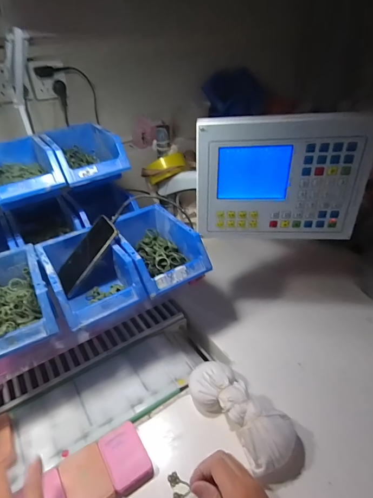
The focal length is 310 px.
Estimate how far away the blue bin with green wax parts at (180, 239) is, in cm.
54.5
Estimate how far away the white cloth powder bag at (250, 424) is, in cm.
42.8
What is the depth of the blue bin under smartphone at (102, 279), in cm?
50.8
